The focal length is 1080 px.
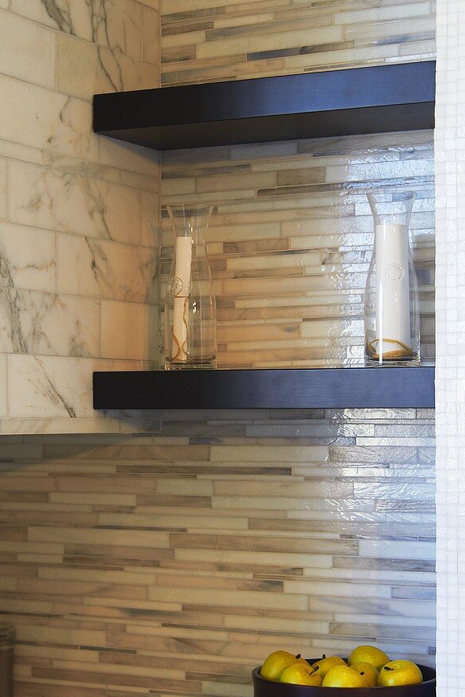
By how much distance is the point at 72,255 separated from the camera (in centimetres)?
173

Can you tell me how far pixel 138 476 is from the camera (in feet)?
6.44

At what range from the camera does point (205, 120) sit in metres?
1.72

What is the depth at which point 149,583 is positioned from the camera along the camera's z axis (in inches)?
76.5

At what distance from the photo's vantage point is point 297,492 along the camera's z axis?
1837 millimetres

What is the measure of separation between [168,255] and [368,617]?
0.74 meters

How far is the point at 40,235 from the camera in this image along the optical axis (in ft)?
5.43

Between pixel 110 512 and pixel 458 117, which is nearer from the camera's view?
pixel 458 117

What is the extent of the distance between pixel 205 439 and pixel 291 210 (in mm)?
430

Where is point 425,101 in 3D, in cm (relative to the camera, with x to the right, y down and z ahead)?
(28, -36, 160)

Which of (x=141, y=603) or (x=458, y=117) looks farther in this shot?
(x=141, y=603)

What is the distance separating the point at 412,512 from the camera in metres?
1.76

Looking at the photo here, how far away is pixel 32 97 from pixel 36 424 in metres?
0.50

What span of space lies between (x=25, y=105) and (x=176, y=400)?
0.50 meters

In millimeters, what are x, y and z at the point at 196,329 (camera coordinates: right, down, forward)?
(-60, -32, 1779)

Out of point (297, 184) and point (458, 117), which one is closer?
point (458, 117)

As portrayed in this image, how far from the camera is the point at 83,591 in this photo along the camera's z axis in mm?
2001

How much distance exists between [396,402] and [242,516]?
458 mm

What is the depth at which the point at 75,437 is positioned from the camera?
2.00 meters

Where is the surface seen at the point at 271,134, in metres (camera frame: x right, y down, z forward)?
(0.06, -0.36, 1.83)

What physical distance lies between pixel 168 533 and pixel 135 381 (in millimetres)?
358
